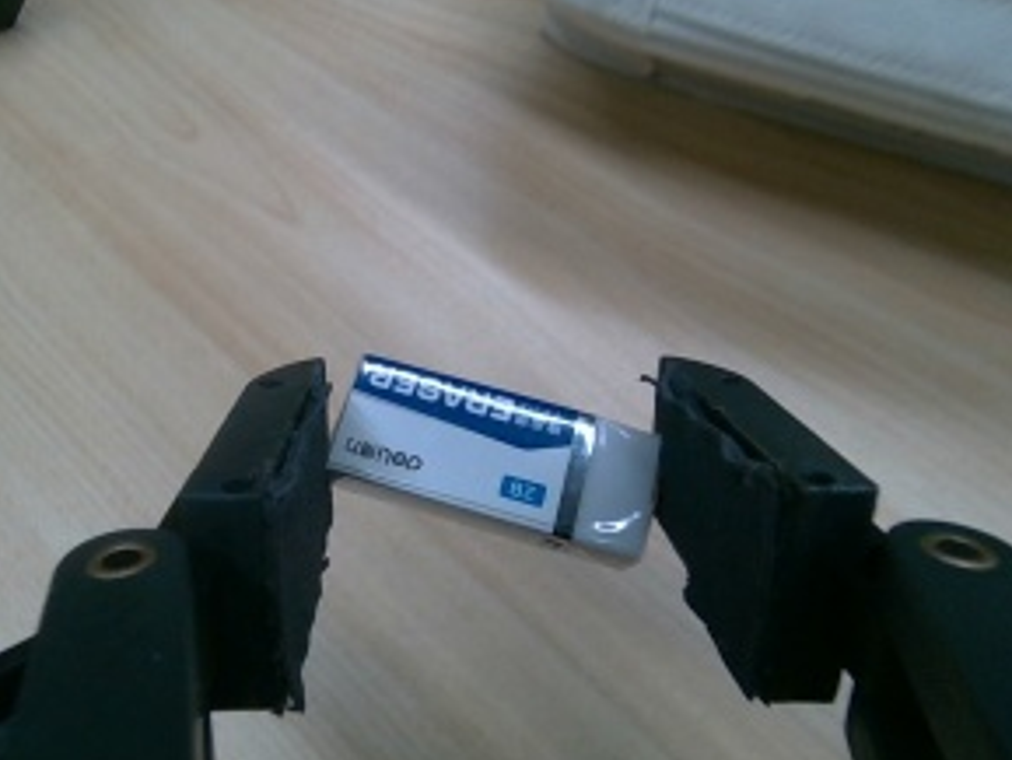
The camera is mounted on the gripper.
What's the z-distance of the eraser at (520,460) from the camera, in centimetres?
9.4 centimetres.

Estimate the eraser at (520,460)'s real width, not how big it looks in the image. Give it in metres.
0.015 metres.

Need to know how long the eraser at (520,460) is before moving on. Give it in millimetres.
40 millimetres.

